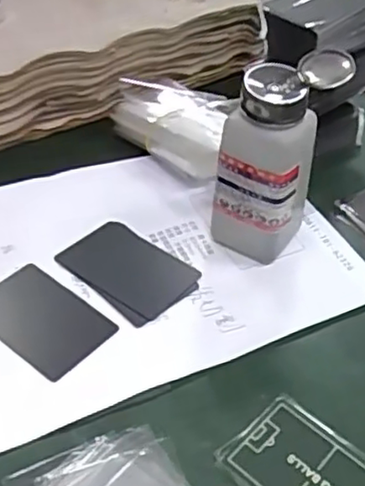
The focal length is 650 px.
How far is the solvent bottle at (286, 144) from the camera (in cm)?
43.2
